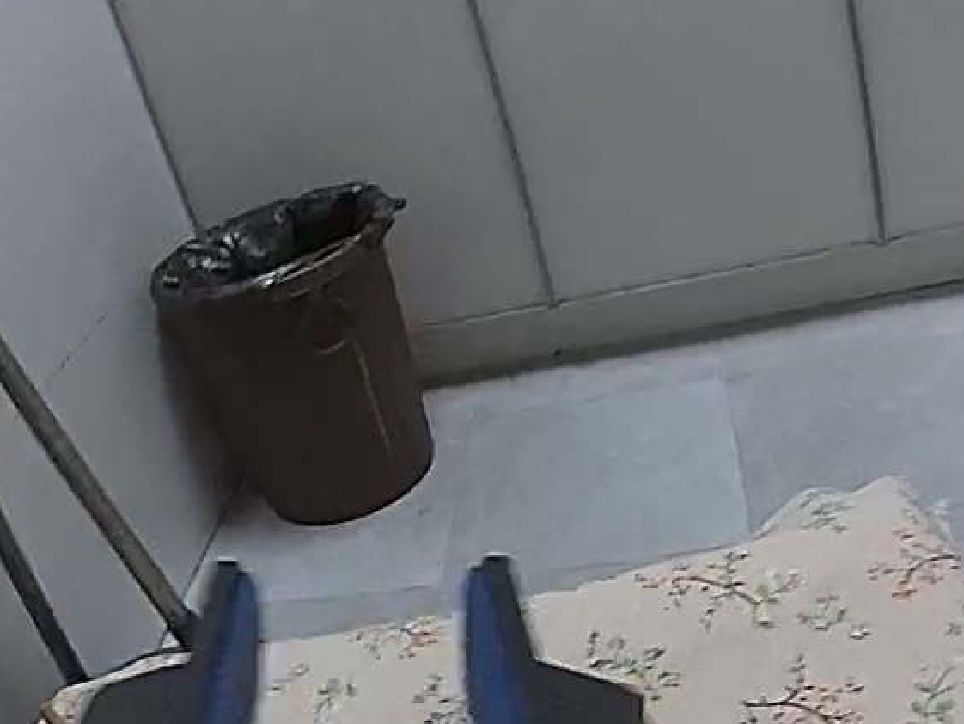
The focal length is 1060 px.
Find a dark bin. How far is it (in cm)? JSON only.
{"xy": [282, 312], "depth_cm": 103.3}
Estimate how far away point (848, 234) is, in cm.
114.3
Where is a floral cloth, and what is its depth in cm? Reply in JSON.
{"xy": [827, 661], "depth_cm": 43.3}
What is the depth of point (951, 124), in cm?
105.1
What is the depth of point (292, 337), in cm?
104.9
